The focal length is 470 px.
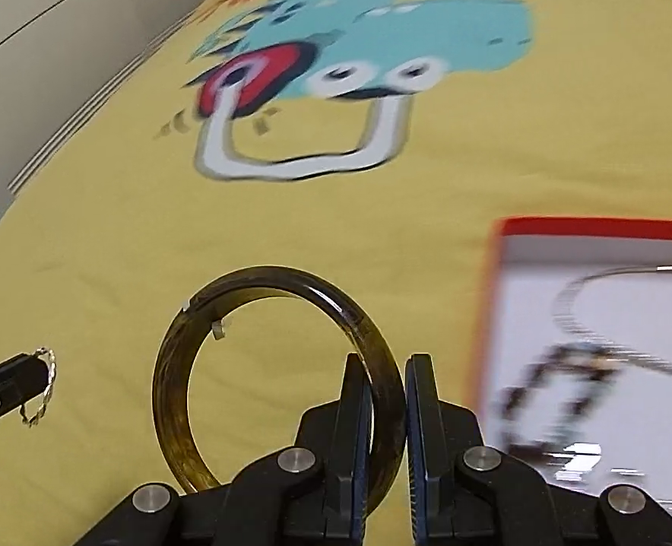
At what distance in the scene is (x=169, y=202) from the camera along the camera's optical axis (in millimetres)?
458

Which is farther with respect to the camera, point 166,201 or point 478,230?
point 166,201

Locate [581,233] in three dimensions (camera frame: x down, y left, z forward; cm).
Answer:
(-2.2, -14.3, 24.6)

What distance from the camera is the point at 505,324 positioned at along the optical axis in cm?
25.9

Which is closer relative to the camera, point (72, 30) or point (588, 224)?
point (588, 224)

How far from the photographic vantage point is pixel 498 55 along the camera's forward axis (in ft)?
1.490

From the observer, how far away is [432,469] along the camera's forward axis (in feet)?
0.254

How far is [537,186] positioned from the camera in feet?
1.014

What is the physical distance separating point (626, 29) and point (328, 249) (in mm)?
468

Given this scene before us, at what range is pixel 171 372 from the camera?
0.440 ft

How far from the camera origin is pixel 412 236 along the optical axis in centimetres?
32.3

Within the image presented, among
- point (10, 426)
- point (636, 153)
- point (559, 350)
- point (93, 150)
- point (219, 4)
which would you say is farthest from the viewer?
point (219, 4)

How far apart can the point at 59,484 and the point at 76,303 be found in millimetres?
182

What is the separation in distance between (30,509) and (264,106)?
0.480 metres

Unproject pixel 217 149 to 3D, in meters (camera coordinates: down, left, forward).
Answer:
(-0.134, 0.133, 0.494)

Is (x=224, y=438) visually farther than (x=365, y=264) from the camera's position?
No

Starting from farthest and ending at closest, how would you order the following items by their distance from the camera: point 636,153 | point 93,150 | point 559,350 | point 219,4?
point 219,4 → point 93,150 → point 636,153 → point 559,350

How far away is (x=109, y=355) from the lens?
0.353 meters

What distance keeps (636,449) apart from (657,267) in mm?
115

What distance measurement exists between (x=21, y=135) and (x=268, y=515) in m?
1.237

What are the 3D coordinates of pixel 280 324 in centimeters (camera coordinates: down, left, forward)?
(3.5, 3.7, 31.5)

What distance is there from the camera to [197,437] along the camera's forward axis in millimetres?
284

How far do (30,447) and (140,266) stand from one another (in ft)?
0.649
